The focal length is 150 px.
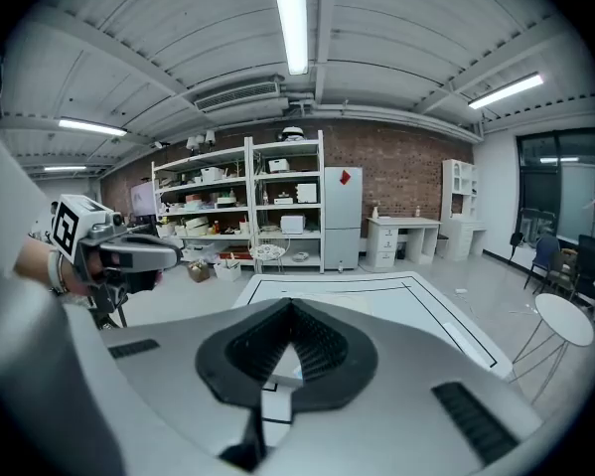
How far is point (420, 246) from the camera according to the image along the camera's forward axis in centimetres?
217.0

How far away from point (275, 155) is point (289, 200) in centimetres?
99.3

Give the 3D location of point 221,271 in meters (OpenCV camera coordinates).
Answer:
(-1.148, 0.520, 2.099)

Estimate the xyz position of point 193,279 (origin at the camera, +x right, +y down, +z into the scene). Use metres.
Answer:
(-1.633, 0.678, 2.050)

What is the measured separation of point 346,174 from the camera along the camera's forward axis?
1.89 metres

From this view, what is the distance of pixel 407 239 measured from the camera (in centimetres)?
252.1

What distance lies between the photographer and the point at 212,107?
63.39 inches

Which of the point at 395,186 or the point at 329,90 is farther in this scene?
the point at 395,186

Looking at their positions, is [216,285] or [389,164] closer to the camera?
[216,285]

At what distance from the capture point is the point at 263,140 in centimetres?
238.4

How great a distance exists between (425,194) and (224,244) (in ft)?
13.29

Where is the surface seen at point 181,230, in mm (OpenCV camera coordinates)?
(-2004, -114, 2201)

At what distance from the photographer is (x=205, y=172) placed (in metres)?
2.00

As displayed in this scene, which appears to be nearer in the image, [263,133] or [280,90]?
[280,90]

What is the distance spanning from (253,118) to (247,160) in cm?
105.0

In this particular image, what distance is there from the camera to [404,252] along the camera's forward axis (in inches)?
102.89

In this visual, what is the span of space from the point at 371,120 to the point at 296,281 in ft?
10.06

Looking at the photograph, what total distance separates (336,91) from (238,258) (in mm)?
3249

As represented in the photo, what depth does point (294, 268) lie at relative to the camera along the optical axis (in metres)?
2.38

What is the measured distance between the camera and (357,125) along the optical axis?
7.190 feet

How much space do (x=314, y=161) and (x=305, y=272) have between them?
1.87 m
